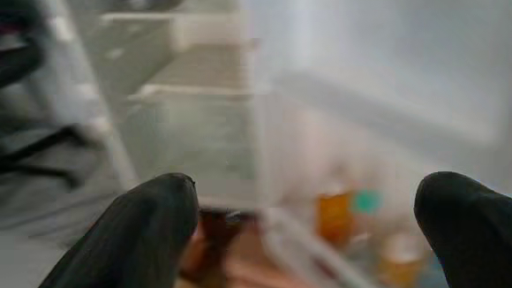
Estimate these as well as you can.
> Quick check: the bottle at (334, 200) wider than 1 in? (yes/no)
Yes.
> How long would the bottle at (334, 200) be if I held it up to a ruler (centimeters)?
11.2 cm.
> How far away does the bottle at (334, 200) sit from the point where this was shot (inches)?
20.0 in.
